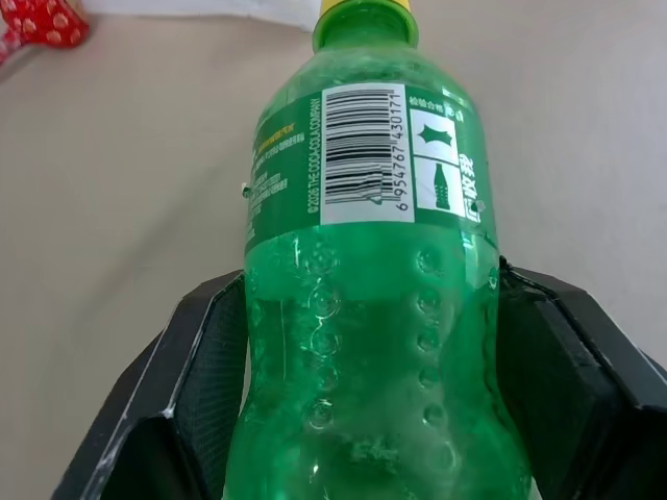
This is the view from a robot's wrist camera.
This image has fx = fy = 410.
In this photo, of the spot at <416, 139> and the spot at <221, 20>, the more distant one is the spot at <221, 20>.
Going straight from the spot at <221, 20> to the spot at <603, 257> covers 16.3 centimetres.
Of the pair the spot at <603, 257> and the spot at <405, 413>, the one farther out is the spot at <603, 257>.
